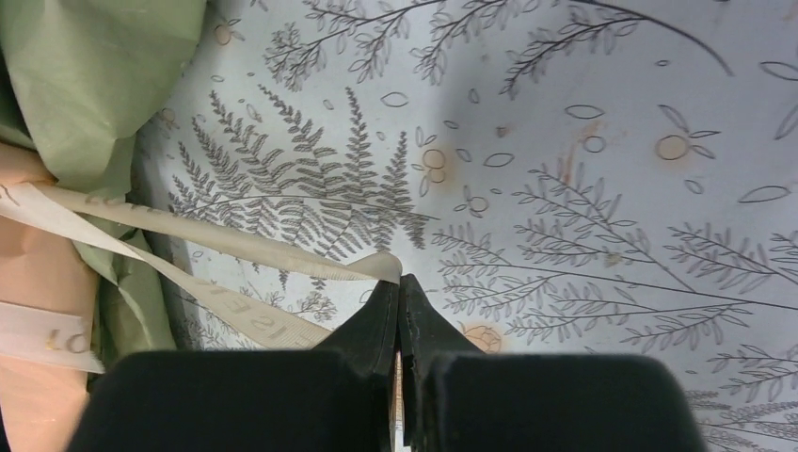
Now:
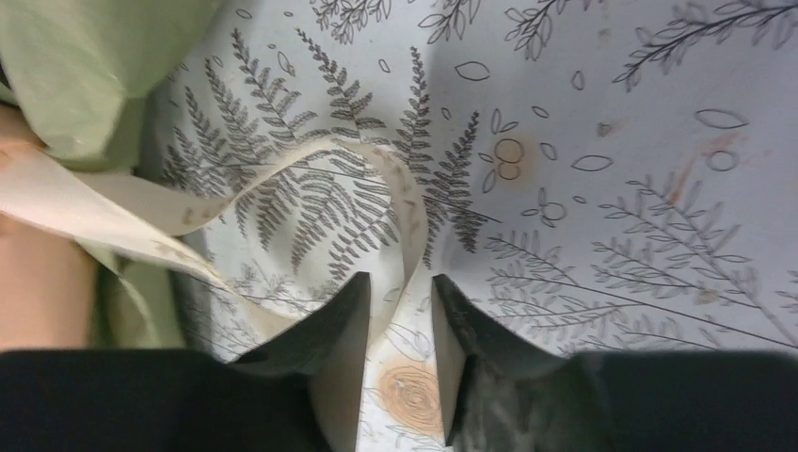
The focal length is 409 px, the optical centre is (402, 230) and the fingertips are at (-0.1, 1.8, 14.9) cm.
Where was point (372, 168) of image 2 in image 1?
[331, 188]
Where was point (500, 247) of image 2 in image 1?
[443, 240]
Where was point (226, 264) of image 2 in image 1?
[225, 288]
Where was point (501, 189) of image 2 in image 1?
[434, 192]
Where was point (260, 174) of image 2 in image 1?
[245, 206]
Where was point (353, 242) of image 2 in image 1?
[326, 254]
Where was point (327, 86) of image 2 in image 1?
[287, 126]
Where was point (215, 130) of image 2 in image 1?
[205, 174]
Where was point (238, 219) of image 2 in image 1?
[232, 248]
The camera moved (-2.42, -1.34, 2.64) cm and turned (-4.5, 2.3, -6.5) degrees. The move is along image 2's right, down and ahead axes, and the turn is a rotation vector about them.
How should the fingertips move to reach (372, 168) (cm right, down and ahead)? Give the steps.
In image 1: (331, 188)
Lens distortion: small
Corrected for the turn = (331, 188) rotated by (4.5, -2.3, 6.5) degrees = (320, 146)
Parallax in x = 320 − 372 = -52 px
Pixels from centre = 320 − 402 = -82 px
Depth = (focal length × move right − pixels from centre × move ahead) ÷ parallax = (409 × (-2.42) − (-82) × 2.64) ÷ (-52) = (-989.78 − (-216.48)) ÷ (-52) = -773.3 ÷ (-52) = 14.9 cm
Right of the camera = (x − centre x) × depth ÷ focal length = (372 − 402) × 14.9 ÷ 409 = -1.1 cm
Down from the camera = (y − centre y) × depth ÷ focal length = (168 − 230) × 14.9 ÷ 409 = -2.3 cm
Offset = (right, down, depth) − fingertips = (-1.1, -2.3, 14.9) − (-0.1, 1.8, 14.9) = (-1.0, -4.1, 0.0) cm
Between the fingers? no
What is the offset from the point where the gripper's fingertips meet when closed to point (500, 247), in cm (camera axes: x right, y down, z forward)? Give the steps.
In image 1: (443, 240)
Lens distortion: small
Corrected for the turn = (443, 240) rotated by (4.5, -2.3, 6.5) degrees = (427, 212)
Parallax in x = 427 − 500 = -73 px
Pixels from centre = 427 − 402 = 25 px
Depth = (focal length × move right − pixels from centre × move ahead) ÷ parallax = (409 × (-2.42) − 25 × 2.64) ÷ (-73) = (-989.78 − 66) ÷ (-73) = -1055.78 ÷ (-73) = 14.5 cm
Right of the camera = (x − centre x) × depth ÷ focal length = (500 − 402) × 14.5 ÷ 409 = 3.5 cm
Down from the camera = (y − centre y) × depth ÷ focal length = (247 − 230) × 14.5 ÷ 409 = 0.6 cm
Offset = (right, down, depth) − fingertips = (3.5, 0.6, 14.5) − (-0.1, 1.8, 14.9) = (3.6, -1.2, -0.4) cm
Between the fingers? maybe
